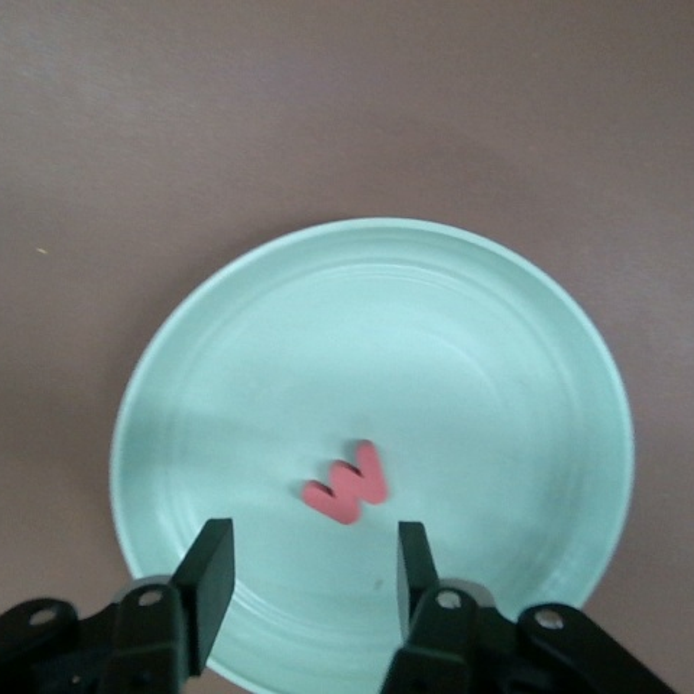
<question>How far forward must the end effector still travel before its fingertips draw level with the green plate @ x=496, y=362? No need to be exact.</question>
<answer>Estimated 7 cm.</answer>
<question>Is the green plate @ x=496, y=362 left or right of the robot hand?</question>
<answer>It's right for the green plate @ x=496, y=362.</answer>
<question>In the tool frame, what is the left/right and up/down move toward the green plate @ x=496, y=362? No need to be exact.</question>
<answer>It's 7 cm right and 5 cm up in the gripper's frame.</answer>
